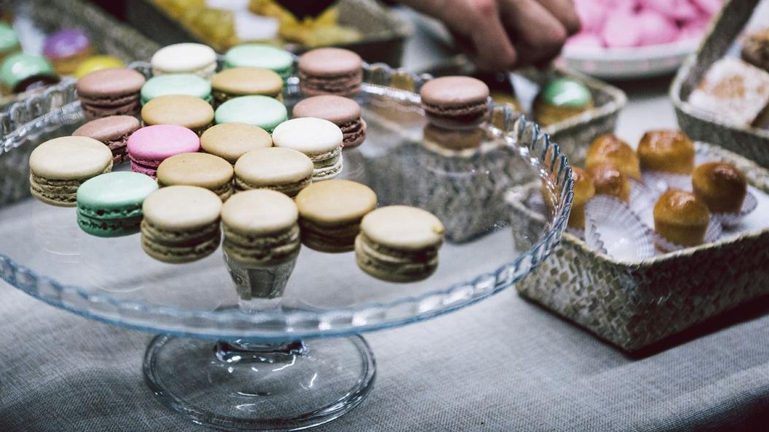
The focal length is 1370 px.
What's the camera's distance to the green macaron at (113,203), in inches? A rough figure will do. 29 inches.
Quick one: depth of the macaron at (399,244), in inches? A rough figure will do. 28 inches.
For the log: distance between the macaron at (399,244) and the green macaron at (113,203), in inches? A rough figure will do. 6 inches.
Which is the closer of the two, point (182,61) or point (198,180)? Point (198,180).
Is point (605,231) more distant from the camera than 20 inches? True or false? True.
